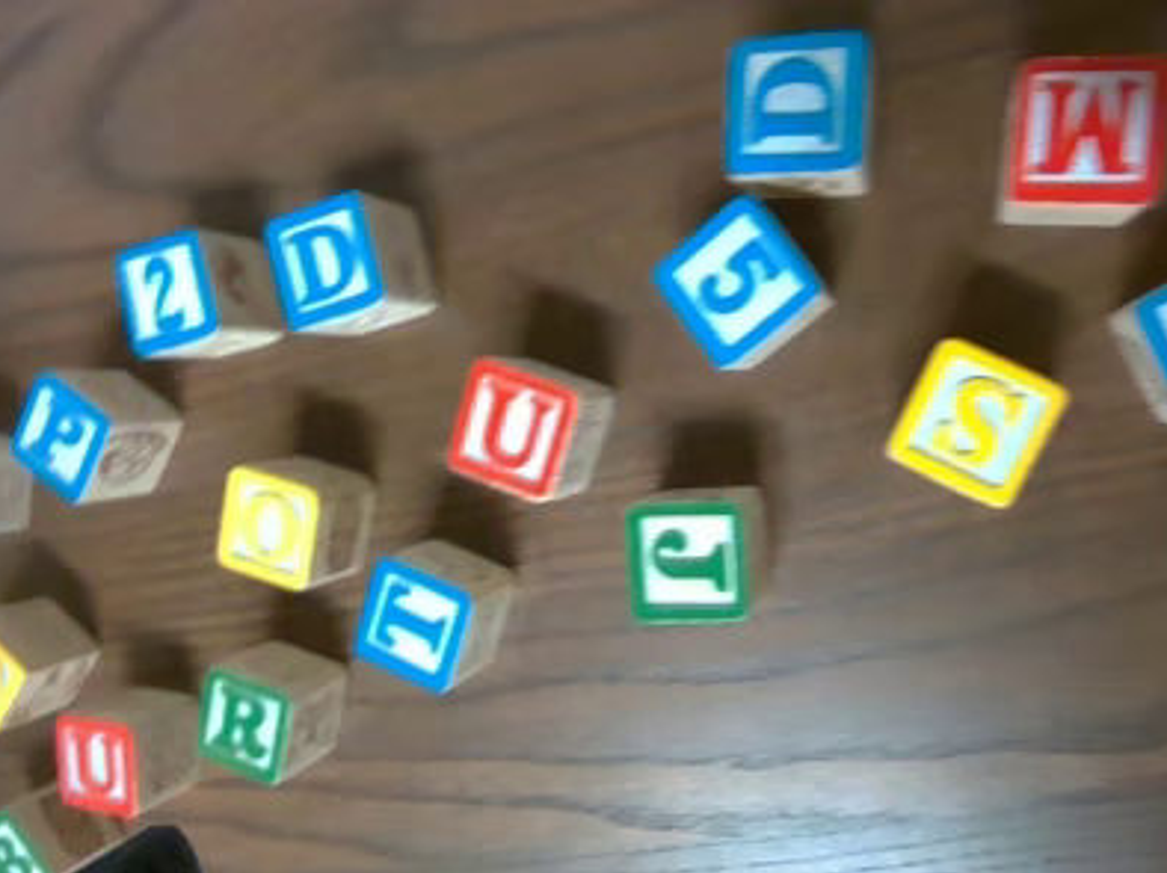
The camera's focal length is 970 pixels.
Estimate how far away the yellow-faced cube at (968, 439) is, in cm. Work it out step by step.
True size ≈ 3.0 cm
Opposite edges: (945, 486), (1007, 361)
Size in pixels = √((1007 - 945)² + (486 - 361)²) = 140 px
Distance = focal length · true size / size in pixels = 970 · 3.0 / 140 = 20.8 cm
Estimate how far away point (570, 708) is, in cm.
28.6
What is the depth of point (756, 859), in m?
0.277
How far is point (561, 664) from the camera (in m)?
0.285
